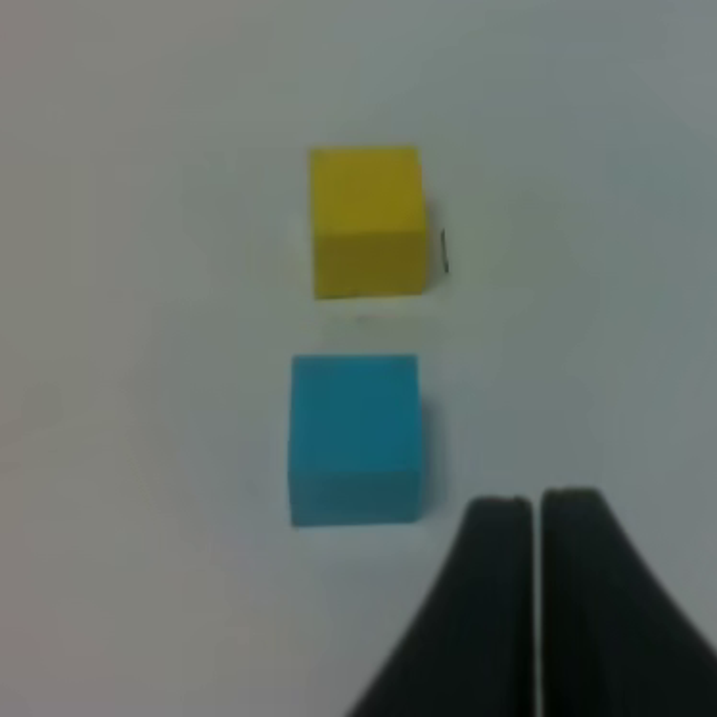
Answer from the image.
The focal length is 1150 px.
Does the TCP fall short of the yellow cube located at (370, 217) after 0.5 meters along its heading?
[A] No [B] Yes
A
